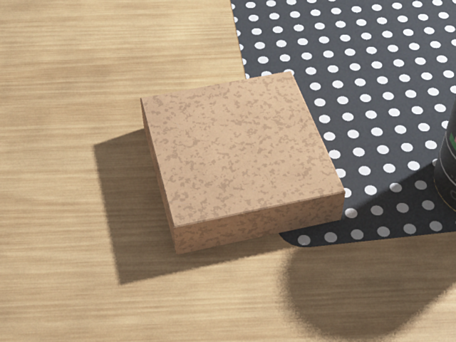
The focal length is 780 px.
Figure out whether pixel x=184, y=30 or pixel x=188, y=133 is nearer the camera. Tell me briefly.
Pixel x=188, y=133, I think.
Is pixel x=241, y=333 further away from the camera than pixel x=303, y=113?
No
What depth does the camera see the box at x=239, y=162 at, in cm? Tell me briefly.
50.5 cm.
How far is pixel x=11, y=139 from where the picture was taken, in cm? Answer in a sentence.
It's roughly 56.2 cm from the lens.
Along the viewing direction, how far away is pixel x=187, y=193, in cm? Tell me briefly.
Around 48.8 cm.
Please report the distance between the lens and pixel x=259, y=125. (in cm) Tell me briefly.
Around 52.6 cm.
